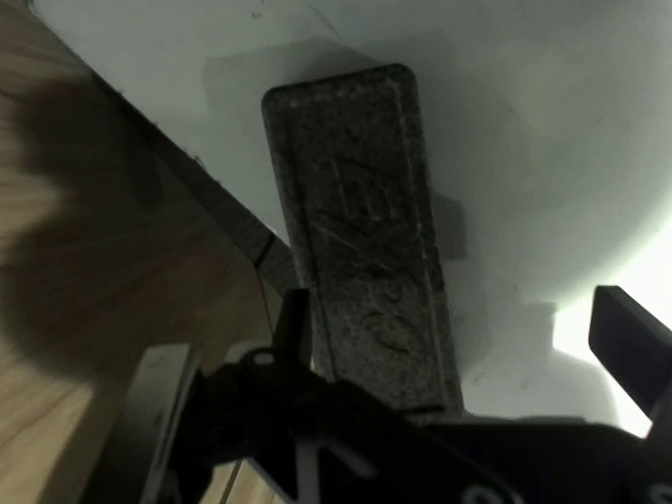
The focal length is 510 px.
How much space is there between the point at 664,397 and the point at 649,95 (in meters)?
0.131

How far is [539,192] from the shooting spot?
18.8 centimetres

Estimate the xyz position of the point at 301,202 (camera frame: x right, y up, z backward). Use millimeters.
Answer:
(-11, 16, -162)

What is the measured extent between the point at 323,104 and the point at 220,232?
913 millimetres

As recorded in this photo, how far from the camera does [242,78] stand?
189mm

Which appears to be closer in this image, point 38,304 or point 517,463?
point 517,463

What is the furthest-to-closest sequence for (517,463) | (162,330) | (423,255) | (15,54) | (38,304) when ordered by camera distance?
(15,54), (162,330), (38,304), (423,255), (517,463)

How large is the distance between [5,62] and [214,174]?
760 mm

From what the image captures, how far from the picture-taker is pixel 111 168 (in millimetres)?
820

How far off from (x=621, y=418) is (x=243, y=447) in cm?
16.1

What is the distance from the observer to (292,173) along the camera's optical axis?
0.161m

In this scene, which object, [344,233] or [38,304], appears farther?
[38,304]

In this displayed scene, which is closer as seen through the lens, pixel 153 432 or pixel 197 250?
pixel 153 432

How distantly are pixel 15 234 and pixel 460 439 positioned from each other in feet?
1.822

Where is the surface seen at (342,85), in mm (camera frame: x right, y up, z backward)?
(2, 50, -153)

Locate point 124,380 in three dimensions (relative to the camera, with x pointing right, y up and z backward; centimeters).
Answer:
(-20.5, -12.5, -51.0)

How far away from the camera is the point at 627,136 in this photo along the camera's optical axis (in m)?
0.181

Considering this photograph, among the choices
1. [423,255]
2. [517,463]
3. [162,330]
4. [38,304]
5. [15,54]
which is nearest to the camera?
[517,463]

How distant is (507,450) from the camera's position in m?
0.087

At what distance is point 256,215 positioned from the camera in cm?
19.6

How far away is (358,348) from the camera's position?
0.560ft

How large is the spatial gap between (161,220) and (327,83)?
73.7cm

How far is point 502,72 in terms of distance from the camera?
0.181 metres
